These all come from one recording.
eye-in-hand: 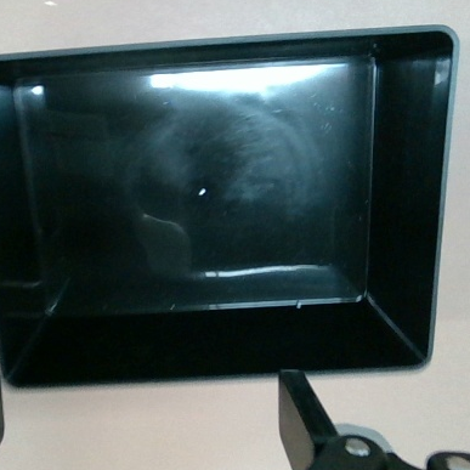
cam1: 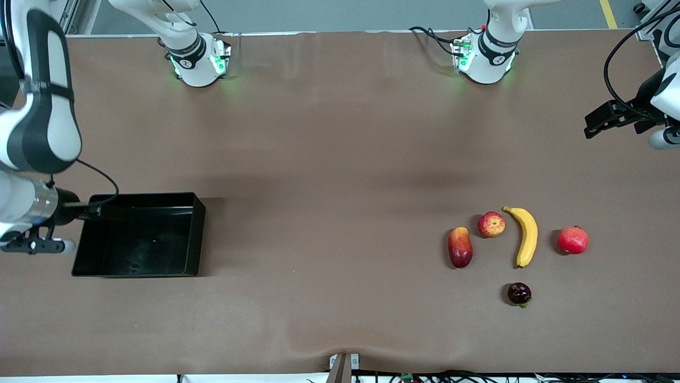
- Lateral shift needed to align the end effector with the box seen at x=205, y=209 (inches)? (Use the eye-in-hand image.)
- 1.7 inches to the right.
